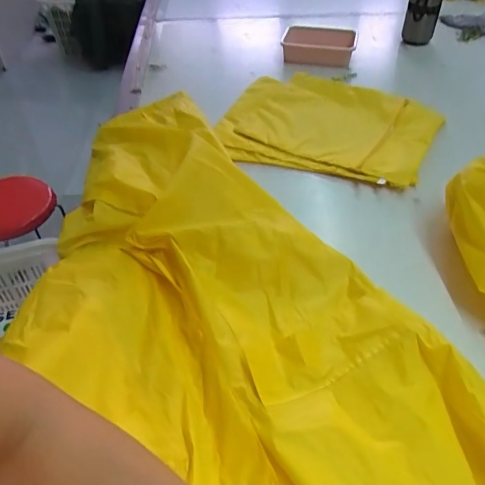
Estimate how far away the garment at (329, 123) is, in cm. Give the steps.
Endpoints: (227, 110), (430, 144)
Actual size ≈ 39.3 cm
Size in pixels = √((430 − 227)² + (144 − 110)²) = 206 px
Focal length ≈ 440 px
Distance from the camera = focal length × actual size / size in pixels = 440 × 39.3 / 206 = 83.9 cm
